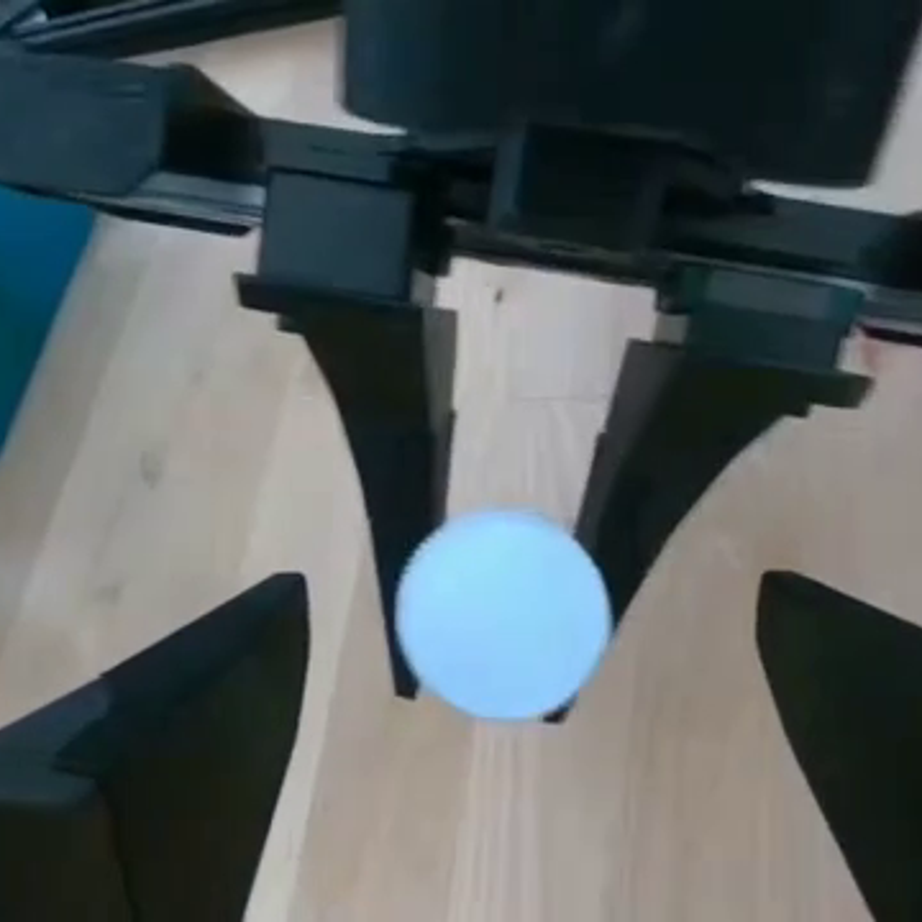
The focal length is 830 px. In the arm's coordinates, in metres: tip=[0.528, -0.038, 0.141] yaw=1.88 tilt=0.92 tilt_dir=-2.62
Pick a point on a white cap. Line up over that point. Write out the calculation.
White cap: at (503, 598)
Going straight down, the gripper lands at: (539, 614)
Offset right in the picture ~ -0.003 m
Offset up in the picture ~ -0.002 m
Picture right, in the arm's axes = (cos(yaw), sin(yaw)) = (cos(1.88), sin(1.88)) = (-0.304, 0.953)
Picture up, in the arm's axes = (-sin(yaw), cos(yaw)) = (-0.953, -0.304)
Move = offset right * picture right + offset up * picture up = -0.003 * (-0.304, 0.953) + (-0.002) * (-0.953, -0.304) = (0.003, -0.002) m
Target = tip + move = (0.528, -0.038) + (0.003, -0.002) = (0.531, -0.040) m
Distance to move = sqrt(0.003**2 + (-0.002)**2) = 0.004 m
Lined up before moving (within 0.02 m)? 0.004 < 0.02, so yes
